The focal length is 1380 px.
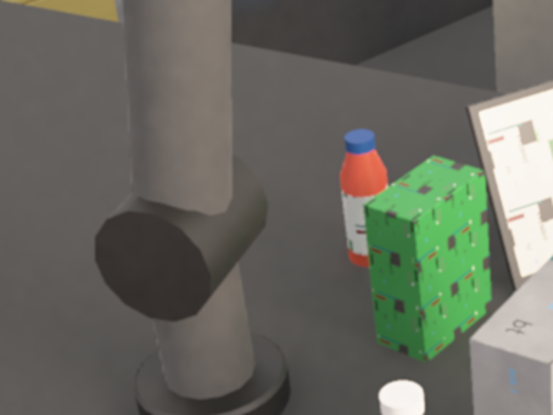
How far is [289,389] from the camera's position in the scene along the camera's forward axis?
1.260 meters

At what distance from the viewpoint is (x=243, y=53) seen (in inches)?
77.15

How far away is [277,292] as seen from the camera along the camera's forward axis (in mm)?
1421

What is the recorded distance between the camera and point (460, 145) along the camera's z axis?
164.7 centimetres

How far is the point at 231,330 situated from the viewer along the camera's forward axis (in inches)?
47.34

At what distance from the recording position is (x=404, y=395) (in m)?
0.950

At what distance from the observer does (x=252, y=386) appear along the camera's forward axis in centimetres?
123.0

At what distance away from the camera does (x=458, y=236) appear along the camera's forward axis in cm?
126.8

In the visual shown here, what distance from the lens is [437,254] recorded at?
1.249m
